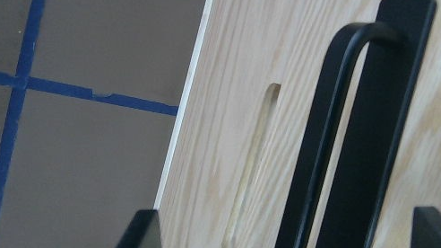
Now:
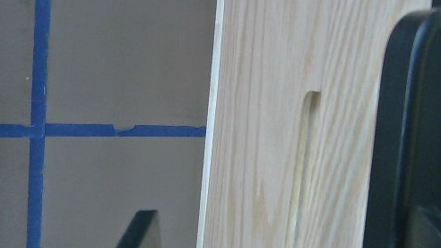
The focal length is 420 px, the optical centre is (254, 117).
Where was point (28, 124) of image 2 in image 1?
[13, 74]
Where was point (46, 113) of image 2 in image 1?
[31, 67]
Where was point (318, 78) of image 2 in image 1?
[281, 73]
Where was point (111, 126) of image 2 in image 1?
[90, 90]
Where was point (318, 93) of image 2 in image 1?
[279, 86]
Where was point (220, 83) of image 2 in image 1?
[197, 68]
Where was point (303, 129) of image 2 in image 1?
[261, 116]
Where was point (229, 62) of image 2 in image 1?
[209, 50]
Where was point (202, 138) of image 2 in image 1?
[172, 117]
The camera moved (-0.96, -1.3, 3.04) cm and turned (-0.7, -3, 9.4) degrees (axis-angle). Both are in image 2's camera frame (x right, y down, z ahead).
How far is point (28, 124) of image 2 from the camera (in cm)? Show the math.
Match in image 1: (13, 74)
Lens distortion: small
Without the rotation = (13, 74) rotated by (0.7, 3, -9.4) degrees = (37, 107)
Disparity in y = 107 - 124 = -17 px
Pixels from centre = 107 - 117 = -10 px
Depth = (focal length · move down - pixels from centre · move ahead) / disparity = (420 · (-1.3) - (-10) · 3.04) / (-17) = (-546 - (-30.4)) / (-17) = -515.6 / (-17) = 30.3 cm
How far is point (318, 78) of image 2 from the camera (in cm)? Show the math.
Match in image 1: (281, 73)
Lens distortion: small
Without the rotation = (281, 73) rotated by (0.7, 3, -9.4) degrees = (295, 62)
Disparity in x = 295 - 318 = -23 px
Pixels from centre = 295 - 254 = 41 px
Depth = (focal length · move right - pixels from centre · move ahead) / disparity = (420 · (-0.96) - 41 · 3.04) / (-23) = (-403.2 - 124.64) / (-23) = -527.84 / (-23) = 22.9 cm
